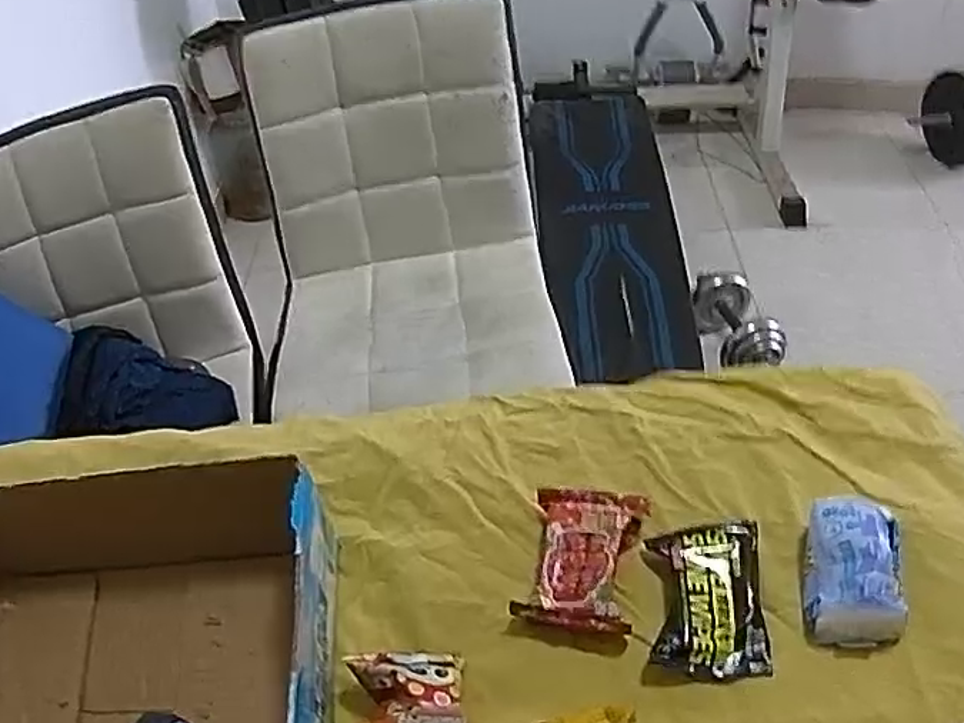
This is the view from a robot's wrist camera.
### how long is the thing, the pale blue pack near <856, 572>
Approximately 10.6 centimeters.

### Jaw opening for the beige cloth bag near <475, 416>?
Not in frame.

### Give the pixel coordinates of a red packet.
<580, 557>

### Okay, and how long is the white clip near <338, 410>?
Not visible.

